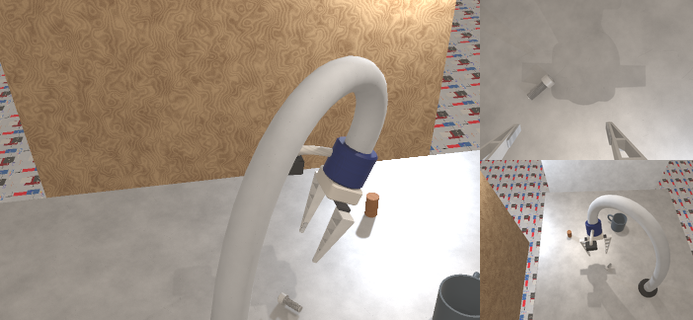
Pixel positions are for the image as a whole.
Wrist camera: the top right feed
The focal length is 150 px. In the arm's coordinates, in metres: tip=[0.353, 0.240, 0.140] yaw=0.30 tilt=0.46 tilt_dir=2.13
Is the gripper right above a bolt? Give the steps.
Bolt: pixel (541, 87)
Going straight down, the gripper lands at: (578, 117)
Error right in the image: about -0.051 m
Error up in the image: about 0.044 m
Image right, in the arm's axes = (cos(yaw), sin(yaw)) = (cos(0.30), sin(0.30)) = (0.955, 0.296)
Image up, in the arm's axes = (-sin(yaw), cos(yaw)) = (-0.296, 0.955)
Move = error right * image right + error up * image up = -0.051 * (0.955, 0.296) + 0.044 * (-0.296, 0.955) = (-0.062, 0.027) m
Target = tip + move = (0.353, 0.240) + (-0.062, 0.027) = (0.291, 0.267) m
Distance to move = sqrt((-0.062)^2 + 0.027^2) = 0.068 m
Lined up (within 0.02 m)? 0.068 >= 0.02, so no
